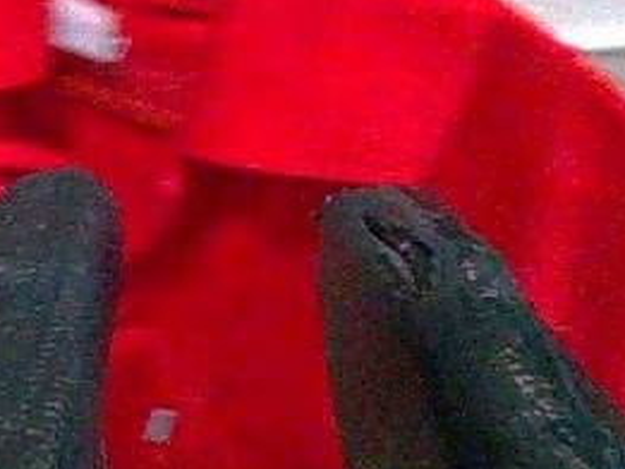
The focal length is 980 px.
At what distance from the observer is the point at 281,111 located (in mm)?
252

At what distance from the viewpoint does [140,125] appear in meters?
0.296

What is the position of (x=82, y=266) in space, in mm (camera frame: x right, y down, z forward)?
(-18, 3, 76)

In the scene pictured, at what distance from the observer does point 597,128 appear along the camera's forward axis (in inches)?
9.56

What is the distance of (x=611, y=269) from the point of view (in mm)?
255

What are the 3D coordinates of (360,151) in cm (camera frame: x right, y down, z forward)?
(1.1, -2.1, 25.1)

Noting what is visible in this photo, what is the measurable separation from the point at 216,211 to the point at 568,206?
10.0cm

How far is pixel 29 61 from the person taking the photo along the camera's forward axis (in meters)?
0.295

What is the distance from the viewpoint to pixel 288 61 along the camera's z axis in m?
0.249

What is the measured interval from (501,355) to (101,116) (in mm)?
249

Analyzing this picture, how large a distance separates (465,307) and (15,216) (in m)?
0.036

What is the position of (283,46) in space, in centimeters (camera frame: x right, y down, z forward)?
(-0.8, -4.8, 24.8)

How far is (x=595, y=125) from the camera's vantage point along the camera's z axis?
0.243 metres

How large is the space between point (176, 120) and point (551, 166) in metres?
0.105

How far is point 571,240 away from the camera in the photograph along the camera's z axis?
0.835 ft

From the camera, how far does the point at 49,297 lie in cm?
7.1

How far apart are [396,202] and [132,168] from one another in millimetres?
221
